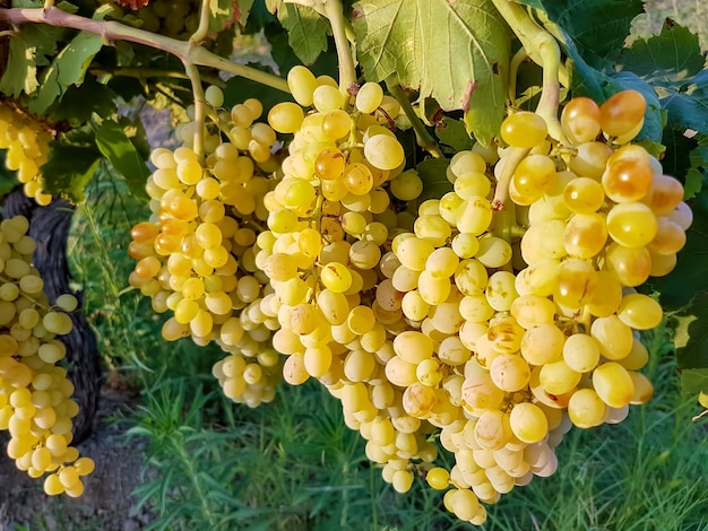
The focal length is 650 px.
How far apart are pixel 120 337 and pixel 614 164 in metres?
1.62

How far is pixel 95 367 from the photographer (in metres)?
1.41

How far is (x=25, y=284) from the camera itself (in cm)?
75

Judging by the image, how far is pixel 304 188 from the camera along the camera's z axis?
44 centimetres

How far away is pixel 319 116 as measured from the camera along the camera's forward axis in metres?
0.45

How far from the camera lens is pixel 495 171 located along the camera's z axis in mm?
417

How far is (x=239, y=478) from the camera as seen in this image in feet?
4.45

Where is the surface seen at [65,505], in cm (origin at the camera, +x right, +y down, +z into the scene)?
(-57, 48, 129)

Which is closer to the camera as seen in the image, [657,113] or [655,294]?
[657,113]

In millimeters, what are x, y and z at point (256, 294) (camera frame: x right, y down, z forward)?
(-93, 27, 615)

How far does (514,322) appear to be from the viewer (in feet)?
1.22

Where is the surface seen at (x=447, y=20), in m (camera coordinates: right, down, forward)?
(0.06, -0.17, 0.44)

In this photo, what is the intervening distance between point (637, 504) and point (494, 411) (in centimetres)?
93

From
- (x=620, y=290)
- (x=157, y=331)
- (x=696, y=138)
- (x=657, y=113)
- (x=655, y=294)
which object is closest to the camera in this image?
(x=620, y=290)

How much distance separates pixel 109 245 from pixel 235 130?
53.8 inches

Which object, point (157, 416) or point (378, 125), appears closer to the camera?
point (378, 125)

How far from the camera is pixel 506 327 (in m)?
0.37

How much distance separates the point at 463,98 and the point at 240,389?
44 cm

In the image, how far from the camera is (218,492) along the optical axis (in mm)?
1071

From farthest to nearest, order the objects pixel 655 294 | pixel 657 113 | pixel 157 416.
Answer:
pixel 157 416, pixel 655 294, pixel 657 113

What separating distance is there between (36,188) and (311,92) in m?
0.60

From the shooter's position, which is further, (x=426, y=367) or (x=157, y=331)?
(x=157, y=331)

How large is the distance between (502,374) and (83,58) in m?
0.52
